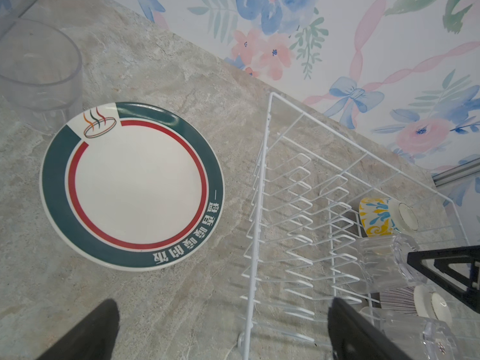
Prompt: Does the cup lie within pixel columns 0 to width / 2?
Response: yes

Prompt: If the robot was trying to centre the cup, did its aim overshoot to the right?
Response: yes

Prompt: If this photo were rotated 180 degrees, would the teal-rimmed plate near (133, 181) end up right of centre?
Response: yes

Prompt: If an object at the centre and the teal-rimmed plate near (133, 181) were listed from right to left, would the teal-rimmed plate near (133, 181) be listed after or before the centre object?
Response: after

